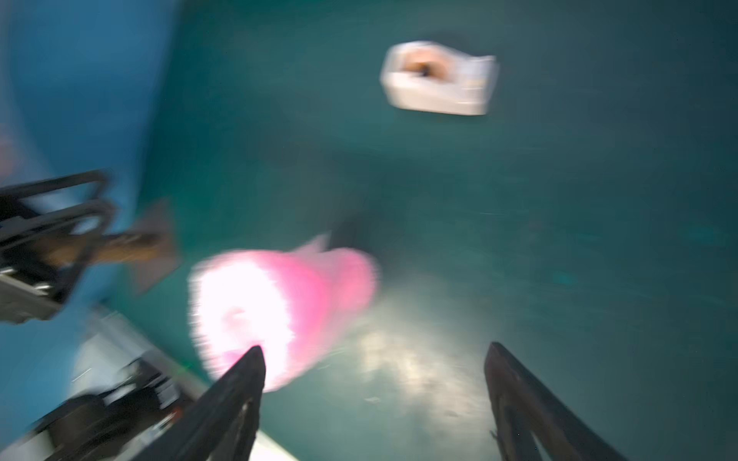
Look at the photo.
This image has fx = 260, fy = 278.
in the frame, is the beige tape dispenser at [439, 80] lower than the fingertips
no
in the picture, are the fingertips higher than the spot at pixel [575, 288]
no
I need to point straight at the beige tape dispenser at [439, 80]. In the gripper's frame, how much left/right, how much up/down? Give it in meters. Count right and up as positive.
(0.081, 0.091)
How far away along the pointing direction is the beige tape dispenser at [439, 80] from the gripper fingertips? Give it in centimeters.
27.6
